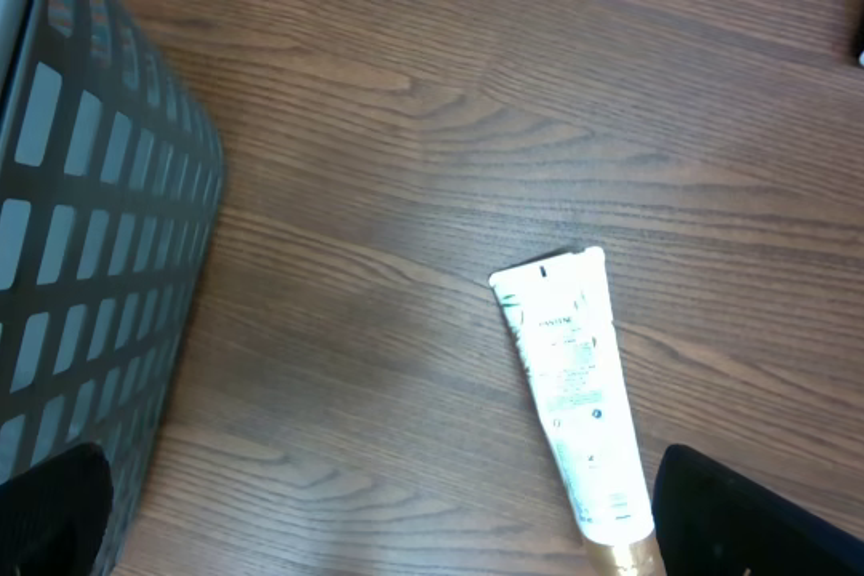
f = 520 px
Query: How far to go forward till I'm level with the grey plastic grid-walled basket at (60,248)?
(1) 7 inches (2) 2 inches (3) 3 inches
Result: (3)
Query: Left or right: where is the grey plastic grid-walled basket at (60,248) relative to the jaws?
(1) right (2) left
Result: (2)
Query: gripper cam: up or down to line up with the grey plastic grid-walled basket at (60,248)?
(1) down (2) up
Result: (2)
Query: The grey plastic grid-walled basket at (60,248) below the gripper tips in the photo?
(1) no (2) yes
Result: (1)
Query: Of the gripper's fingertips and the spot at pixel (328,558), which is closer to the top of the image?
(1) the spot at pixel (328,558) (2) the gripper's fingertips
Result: (2)
